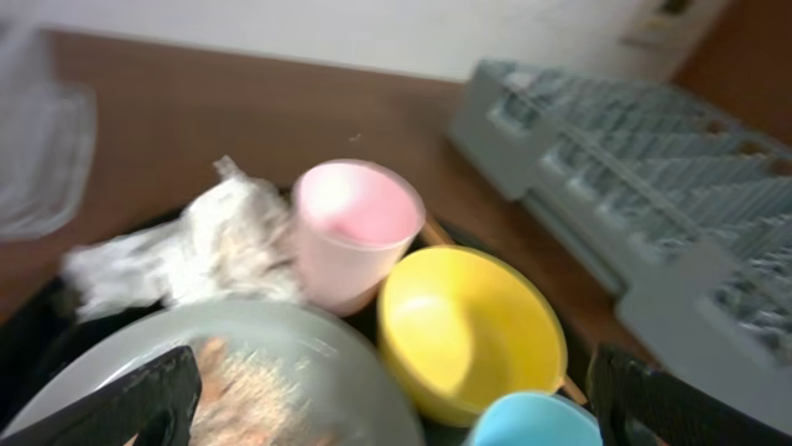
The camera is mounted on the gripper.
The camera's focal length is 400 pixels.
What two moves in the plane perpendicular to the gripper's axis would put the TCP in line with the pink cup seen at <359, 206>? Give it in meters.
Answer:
0.026 m to the left and 0.042 m down
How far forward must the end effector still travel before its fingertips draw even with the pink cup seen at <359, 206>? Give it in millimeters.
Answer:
191 mm
